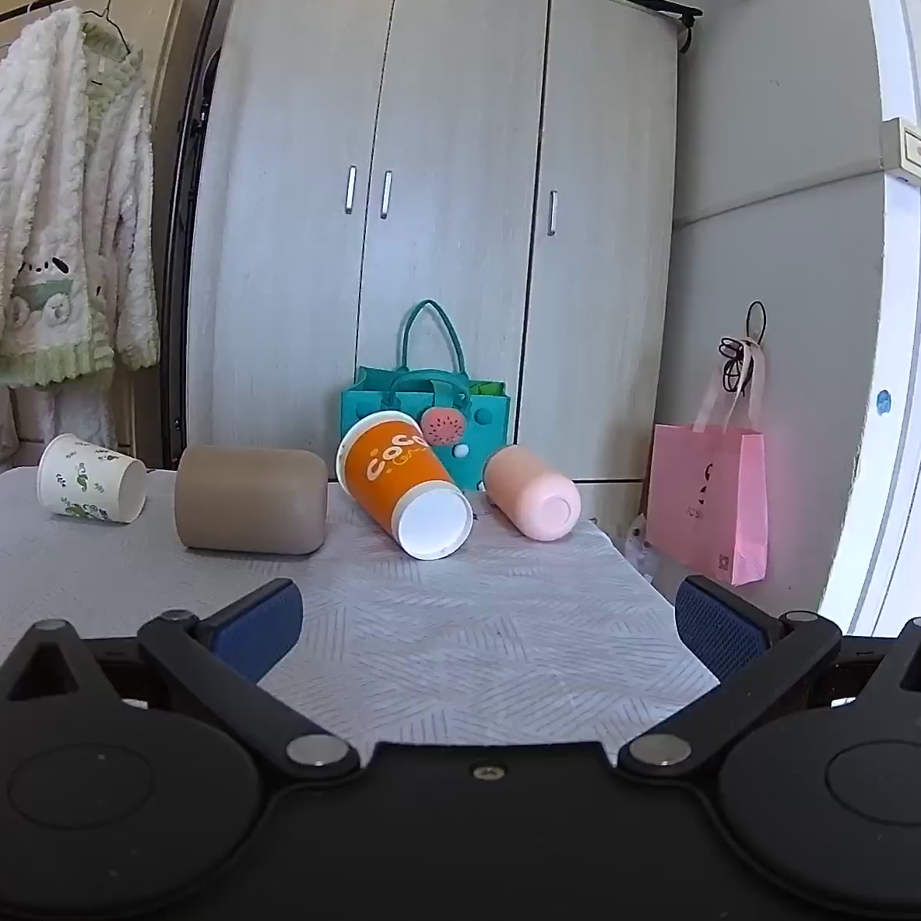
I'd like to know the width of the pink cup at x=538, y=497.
5.5 centimetres
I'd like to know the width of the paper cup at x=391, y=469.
7.0 centimetres
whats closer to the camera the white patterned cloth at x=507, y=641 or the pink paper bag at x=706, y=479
The white patterned cloth
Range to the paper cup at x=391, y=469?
44.3 centimetres
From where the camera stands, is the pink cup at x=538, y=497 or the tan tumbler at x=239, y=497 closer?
The tan tumbler
